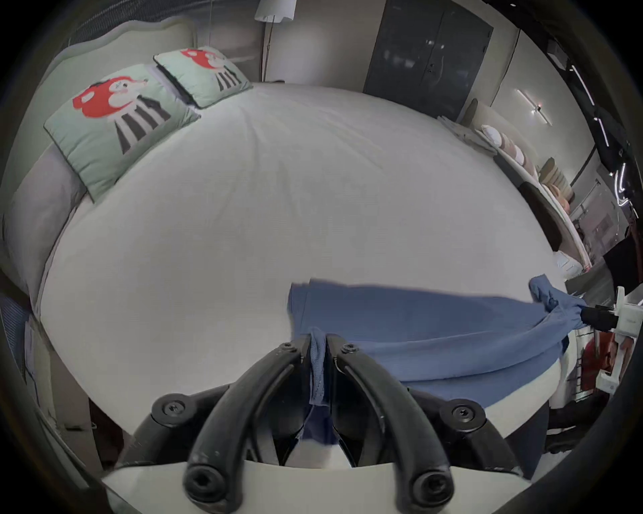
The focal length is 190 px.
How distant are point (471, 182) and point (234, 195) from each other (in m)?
0.60

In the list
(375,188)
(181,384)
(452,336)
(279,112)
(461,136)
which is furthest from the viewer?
(461,136)

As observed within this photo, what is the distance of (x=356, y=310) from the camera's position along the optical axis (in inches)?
6.77

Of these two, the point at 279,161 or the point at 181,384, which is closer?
the point at 181,384

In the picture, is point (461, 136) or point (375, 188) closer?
point (375, 188)

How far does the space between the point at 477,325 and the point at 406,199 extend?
8.77 inches

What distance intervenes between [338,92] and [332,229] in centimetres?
101.0

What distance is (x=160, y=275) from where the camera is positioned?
0.557 ft

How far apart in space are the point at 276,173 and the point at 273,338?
0.24m

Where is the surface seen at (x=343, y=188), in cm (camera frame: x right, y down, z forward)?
(3.3, -10.5, 28.1)

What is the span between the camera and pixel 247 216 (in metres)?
0.23

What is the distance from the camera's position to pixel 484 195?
39.2 centimetres

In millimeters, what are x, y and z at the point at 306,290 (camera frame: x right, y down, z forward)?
(-15, 33, 183)

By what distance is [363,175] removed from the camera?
310mm

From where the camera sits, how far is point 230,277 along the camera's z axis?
0.18 metres

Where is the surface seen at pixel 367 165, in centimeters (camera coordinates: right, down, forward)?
(8.8, -17.7, 33.3)

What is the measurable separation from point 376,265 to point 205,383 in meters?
0.22

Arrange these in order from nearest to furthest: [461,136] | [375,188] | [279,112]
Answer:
[375,188] < [279,112] < [461,136]

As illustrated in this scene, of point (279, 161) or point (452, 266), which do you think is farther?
point (279, 161)

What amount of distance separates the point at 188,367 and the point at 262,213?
0.20 metres

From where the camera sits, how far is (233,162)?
0.29 m

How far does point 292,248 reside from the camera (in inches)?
8.35

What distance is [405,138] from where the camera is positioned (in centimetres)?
47.3
